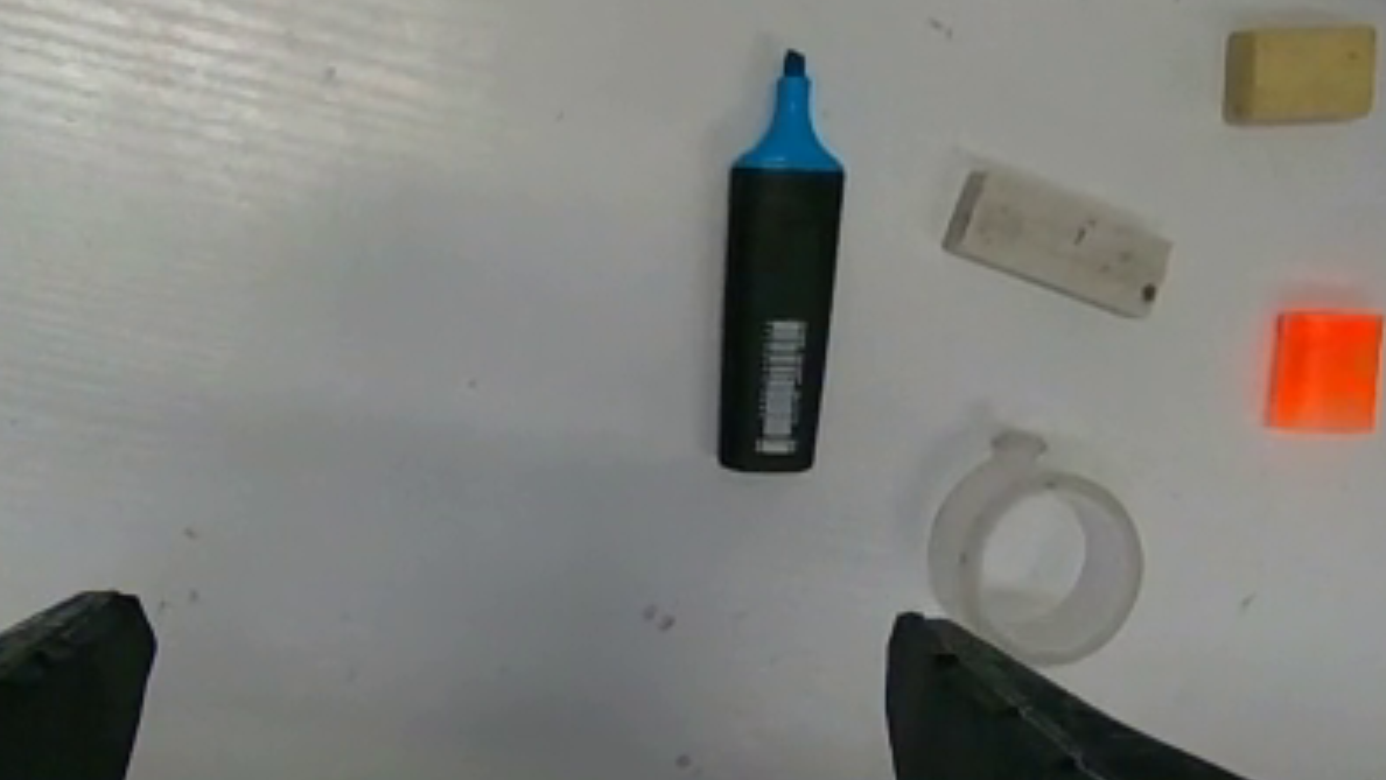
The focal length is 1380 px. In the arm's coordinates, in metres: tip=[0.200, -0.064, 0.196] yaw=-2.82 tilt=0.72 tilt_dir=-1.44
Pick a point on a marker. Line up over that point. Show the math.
Marker: at (785, 190)
Spot straight below the gripper: (415, 410)
Offset right in the image ≈ 0.085 m
Offset up in the image ≈ 0.054 m
Image right, in the arm's axes = (cos(yaw), sin(yaw)) = (cos(-2.82), sin(-2.82)) = (-0.949, -0.316)
Image up, in the arm's axes = (-sin(yaw), cos(yaw)) = (0.316, -0.949)
Move = offset right · image right + offset up · image up = 0.085 · (-0.949, -0.316) + 0.054 · (0.316, -0.949) = (-0.064, -0.078) m
Target = tip + move = (0.200, -0.064) + (-0.064, -0.078) = (0.136, -0.142) m
Distance to move = √((-0.064)² + (-0.078)²) = 0.101 m
Lined up already (within 0.02 m)? 0.101 ≥ 0.02, so no
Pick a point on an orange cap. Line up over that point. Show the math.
Orange cap: at (1328, 348)
Spot straight below the gripper: (415, 410)
Offset right in the image ≈ 0.234 m
Offset up in the image ≈ 0.016 m
Image right, in the arm's axes = (cos(yaw), sin(yaw)) = (cos(-2.82), sin(-2.82)) = (-0.949, -0.316)
Image up, in the arm's axes = (-sin(yaw), cos(yaw)) = (0.316, -0.949)
Move = offset right · image right + offset up · image up = 0.234 · (-0.949, -0.316) + 0.016 · (0.316, -0.949) = (-0.217, -0.089) m
Target = tip + move = (0.200, -0.064) + (-0.217, -0.089) = (-0.017, -0.153) m
Distance to move = √((-0.217)² + (-0.089)²) = 0.235 m
Lined up already (within 0.02 m)? 0.235 ≥ 0.02, so no
